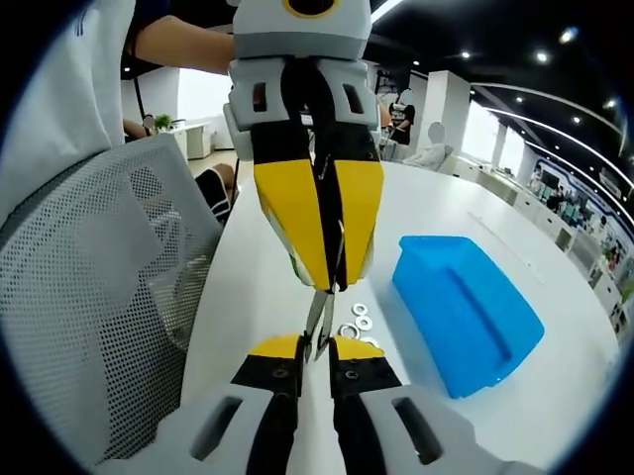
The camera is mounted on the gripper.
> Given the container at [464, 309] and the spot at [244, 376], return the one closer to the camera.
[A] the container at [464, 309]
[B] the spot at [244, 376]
[B]
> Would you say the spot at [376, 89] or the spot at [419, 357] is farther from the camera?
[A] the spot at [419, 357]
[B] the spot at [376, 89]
[B]
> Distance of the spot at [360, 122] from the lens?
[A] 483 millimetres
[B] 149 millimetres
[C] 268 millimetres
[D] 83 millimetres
[D]
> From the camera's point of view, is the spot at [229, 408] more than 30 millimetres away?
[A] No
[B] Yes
[B]
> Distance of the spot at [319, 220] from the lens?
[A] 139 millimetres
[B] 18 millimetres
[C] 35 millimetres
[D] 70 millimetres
[D]
